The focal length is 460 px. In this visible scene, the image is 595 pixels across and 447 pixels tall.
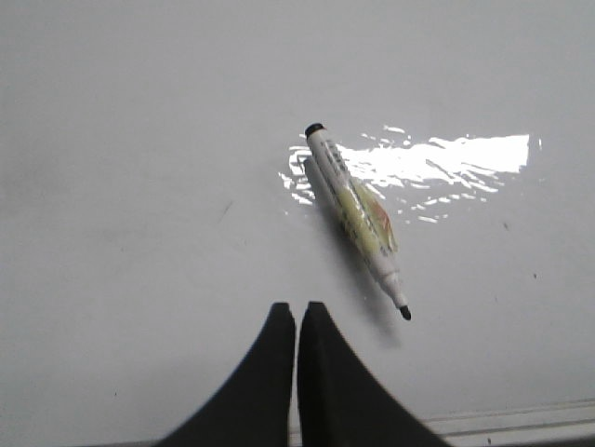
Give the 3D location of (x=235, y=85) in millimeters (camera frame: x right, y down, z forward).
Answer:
(-46, -88, 339)

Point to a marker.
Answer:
(357, 217)

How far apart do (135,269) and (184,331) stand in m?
0.05

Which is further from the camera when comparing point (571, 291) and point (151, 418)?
point (571, 291)

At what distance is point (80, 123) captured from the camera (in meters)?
0.32

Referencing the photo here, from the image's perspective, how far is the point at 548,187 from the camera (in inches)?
12.34

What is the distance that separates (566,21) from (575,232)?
185mm

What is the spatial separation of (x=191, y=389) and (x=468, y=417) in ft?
0.50

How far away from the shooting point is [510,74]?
35.1 centimetres

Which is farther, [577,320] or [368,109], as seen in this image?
[368,109]

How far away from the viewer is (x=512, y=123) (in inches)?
13.10

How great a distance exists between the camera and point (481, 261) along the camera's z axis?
0.948 feet

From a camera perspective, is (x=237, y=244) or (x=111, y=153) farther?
(x=111, y=153)

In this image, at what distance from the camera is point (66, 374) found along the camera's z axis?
0.25 meters

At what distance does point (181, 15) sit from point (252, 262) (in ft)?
0.69

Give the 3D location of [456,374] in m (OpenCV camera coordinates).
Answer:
(0.090, 0.096, 0.261)

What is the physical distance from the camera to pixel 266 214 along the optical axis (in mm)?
297

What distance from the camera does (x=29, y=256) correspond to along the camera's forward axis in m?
0.28
